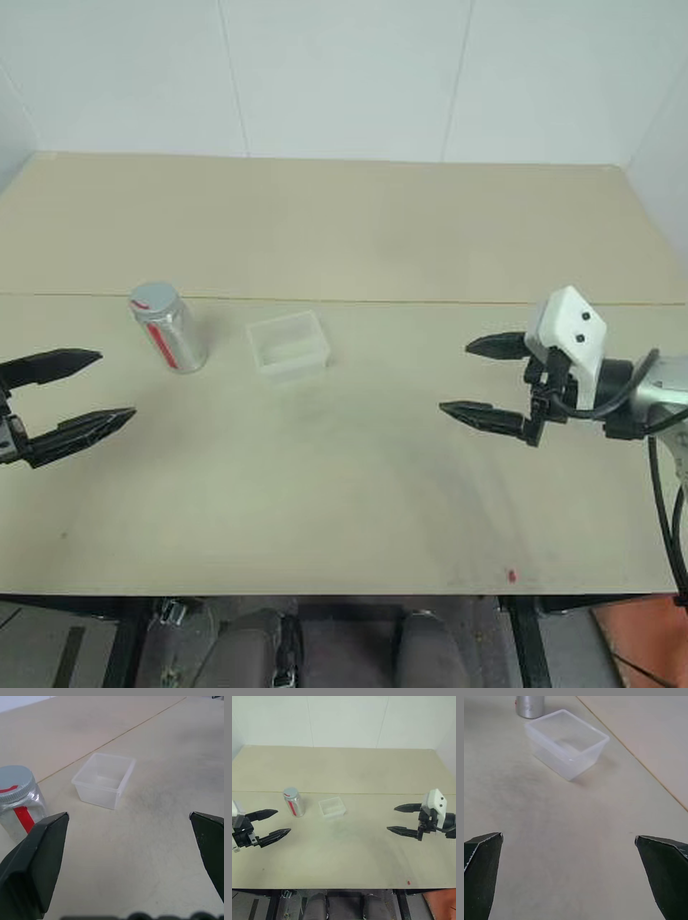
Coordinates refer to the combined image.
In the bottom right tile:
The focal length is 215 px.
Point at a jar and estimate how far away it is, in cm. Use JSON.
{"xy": [530, 702], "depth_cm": 35.9}
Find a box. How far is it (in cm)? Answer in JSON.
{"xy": [567, 742], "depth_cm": 33.6}
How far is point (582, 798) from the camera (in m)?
0.279
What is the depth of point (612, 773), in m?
0.316
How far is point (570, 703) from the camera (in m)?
0.426
